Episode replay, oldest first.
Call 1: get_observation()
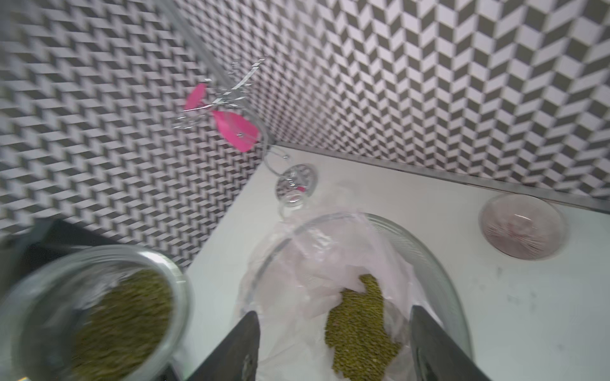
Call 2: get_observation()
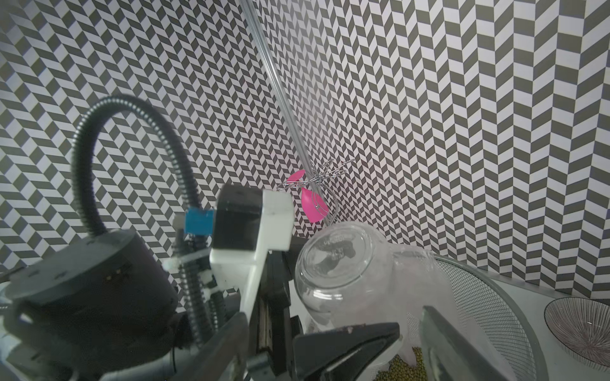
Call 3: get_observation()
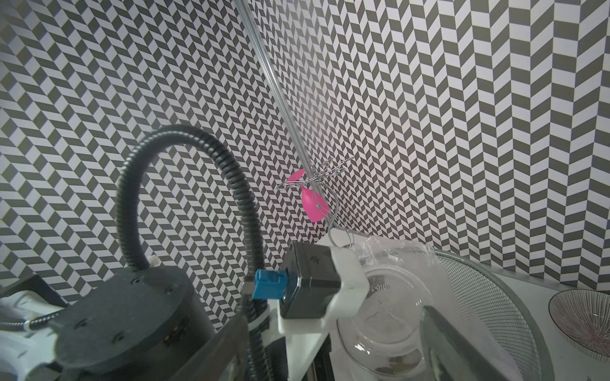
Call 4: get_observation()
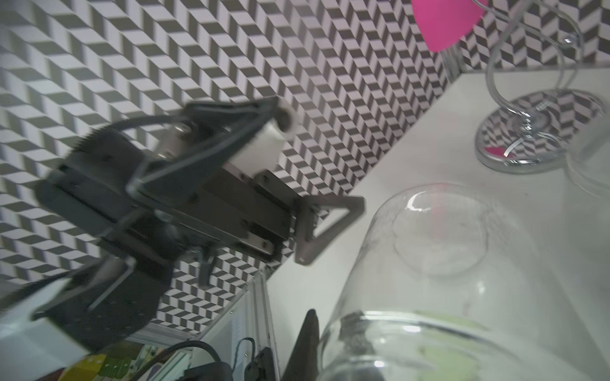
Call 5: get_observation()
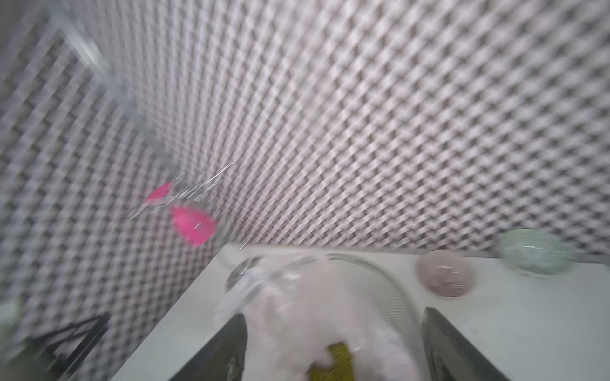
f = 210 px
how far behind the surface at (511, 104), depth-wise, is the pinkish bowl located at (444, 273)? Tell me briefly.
By about 178 millimetres.

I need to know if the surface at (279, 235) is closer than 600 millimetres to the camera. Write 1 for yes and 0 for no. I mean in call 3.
0

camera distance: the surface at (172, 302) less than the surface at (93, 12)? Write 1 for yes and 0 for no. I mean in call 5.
0

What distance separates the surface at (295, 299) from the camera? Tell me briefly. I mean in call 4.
Depth: 438 millimetres.

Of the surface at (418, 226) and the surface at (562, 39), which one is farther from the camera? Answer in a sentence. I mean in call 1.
The surface at (418, 226) is more distant.

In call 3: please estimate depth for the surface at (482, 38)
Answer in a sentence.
The camera is 330 millimetres from the surface at (482, 38).

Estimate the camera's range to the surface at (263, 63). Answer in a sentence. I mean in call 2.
The surface at (263, 63) sits about 775 millimetres away.

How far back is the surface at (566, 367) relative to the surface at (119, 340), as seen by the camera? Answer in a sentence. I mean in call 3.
My estimate is 243 millimetres.

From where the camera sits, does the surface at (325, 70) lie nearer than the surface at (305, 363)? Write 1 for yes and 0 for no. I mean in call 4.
0

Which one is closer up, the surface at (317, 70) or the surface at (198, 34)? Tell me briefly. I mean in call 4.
The surface at (198, 34).

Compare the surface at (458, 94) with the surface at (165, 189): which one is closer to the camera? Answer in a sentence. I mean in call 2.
The nearer one is the surface at (458, 94).

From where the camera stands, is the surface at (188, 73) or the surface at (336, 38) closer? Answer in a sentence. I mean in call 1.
That's the surface at (336, 38).

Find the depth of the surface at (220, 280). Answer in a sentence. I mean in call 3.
It's roughly 755 millimetres from the lens.

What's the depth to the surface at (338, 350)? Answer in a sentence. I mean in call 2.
It's about 148 millimetres away.

